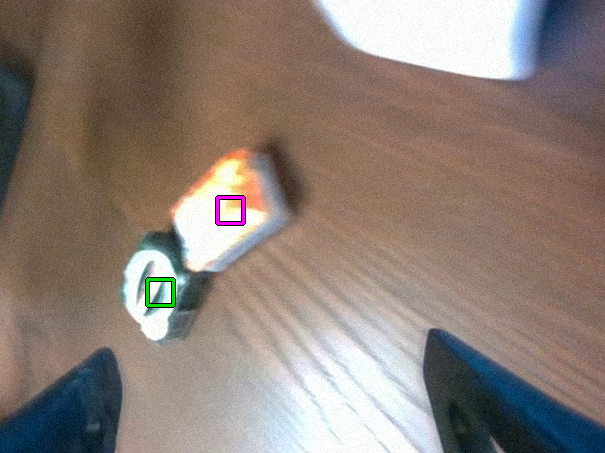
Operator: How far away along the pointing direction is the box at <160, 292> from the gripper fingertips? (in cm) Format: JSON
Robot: {"answer_cm": 17.7}
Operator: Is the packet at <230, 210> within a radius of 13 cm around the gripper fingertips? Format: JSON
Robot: {"answer": false}
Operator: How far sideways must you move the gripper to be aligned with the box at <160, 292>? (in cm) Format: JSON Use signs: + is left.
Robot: {"left_cm": 7.3}
